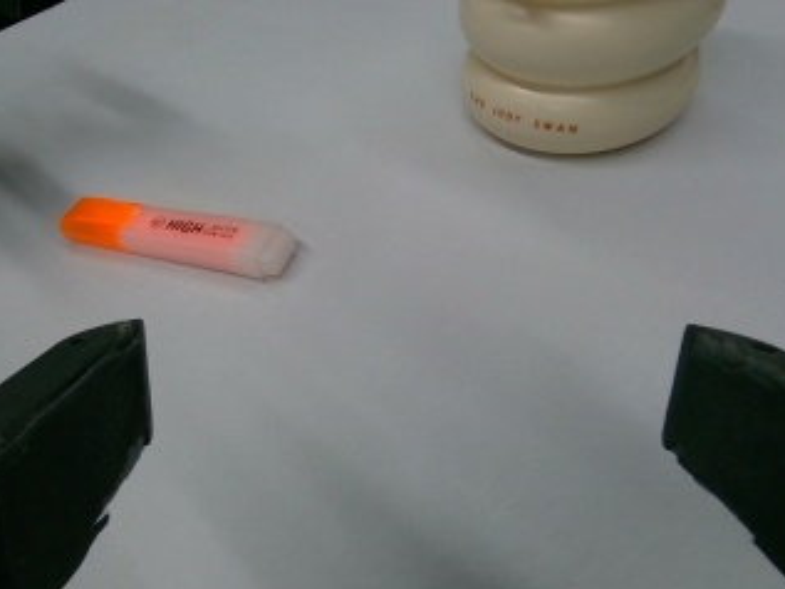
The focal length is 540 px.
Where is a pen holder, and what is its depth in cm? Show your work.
Pixel: (580, 77)
Edge pixels: (464, 76), (697, 76)
Apparent size = 697 - 464 = 233 px
Actual size ≈ 9.3 cm
Depth = focal length * actual size / apparent size = 540 * 9.3 / 233 = 21.6 cm
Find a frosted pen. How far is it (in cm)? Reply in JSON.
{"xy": [229, 243], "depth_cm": 22.0}
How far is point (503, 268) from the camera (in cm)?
20.4
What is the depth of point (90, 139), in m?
0.327
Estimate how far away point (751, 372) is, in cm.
7.1
